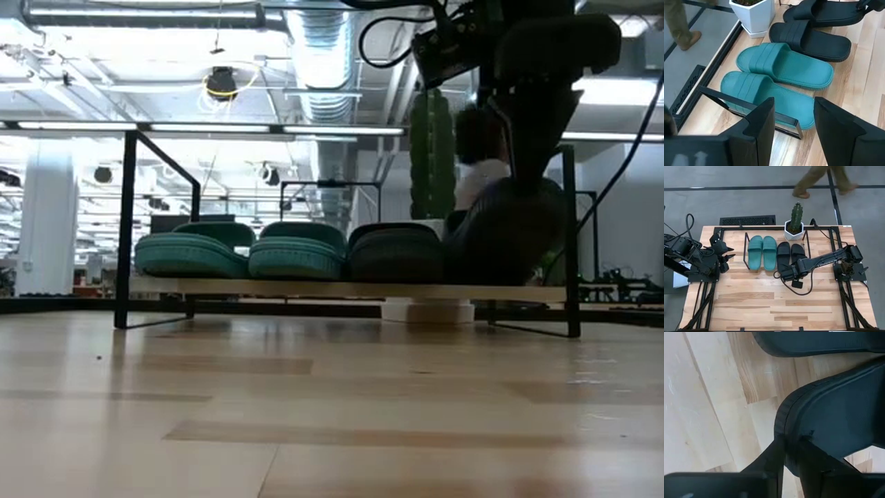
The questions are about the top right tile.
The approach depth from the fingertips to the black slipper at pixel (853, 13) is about 13.3 inches.
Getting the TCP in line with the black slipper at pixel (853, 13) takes 6.7 inches right and 2.4 inches up.
